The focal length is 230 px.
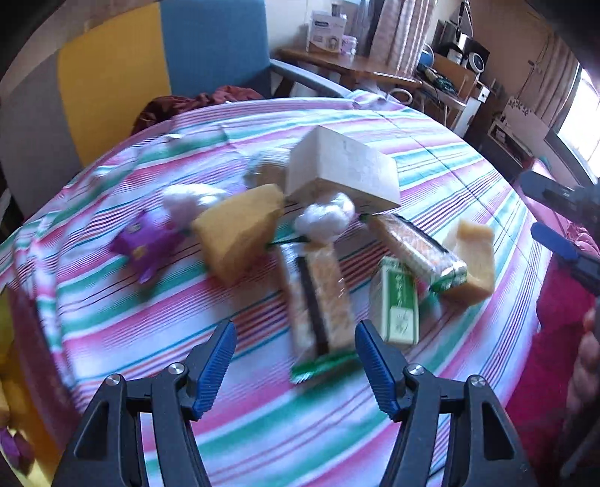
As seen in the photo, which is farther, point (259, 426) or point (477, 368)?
point (477, 368)

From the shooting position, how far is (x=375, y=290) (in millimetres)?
174

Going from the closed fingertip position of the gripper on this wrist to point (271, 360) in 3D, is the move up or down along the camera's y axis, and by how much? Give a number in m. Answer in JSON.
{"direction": "down", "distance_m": 0.037}

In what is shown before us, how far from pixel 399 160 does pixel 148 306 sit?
14.74 inches

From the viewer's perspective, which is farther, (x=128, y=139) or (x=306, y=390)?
(x=128, y=139)

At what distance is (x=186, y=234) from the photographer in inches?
7.81

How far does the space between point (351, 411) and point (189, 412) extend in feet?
0.410

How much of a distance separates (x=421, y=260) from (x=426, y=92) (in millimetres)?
1667

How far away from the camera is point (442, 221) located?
0.251 meters

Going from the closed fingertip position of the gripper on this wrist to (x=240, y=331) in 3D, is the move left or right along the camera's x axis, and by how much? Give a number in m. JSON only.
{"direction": "left", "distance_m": 0.040}

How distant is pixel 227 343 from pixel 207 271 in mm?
99

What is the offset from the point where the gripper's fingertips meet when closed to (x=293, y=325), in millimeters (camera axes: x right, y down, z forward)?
(-1, 11, 27)

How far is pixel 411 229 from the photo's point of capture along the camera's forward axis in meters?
0.187

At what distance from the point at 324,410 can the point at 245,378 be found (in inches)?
2.39

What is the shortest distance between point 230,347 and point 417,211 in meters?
0.260

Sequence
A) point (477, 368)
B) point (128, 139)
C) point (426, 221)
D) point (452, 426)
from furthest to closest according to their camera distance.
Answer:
point (128, 139) → point (426, 221) → point (477, 368) → point (452, 426)

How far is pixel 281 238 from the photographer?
0.211 metres

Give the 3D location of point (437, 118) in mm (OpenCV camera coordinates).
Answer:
(1175, -1181, 1353)

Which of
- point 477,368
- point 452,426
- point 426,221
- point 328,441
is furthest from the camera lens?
point 426,221

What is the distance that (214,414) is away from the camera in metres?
0.129

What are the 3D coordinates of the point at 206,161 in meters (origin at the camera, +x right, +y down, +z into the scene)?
(-0.112, -0.127, 0.257)

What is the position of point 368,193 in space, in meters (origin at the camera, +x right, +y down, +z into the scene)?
(0.060, -0.055, 0.176)

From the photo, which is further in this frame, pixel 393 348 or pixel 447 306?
pixel 447 306

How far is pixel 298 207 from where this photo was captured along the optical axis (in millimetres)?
232

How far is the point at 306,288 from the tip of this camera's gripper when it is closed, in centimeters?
3.8

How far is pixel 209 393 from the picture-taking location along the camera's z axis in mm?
73

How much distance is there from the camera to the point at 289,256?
0.178m
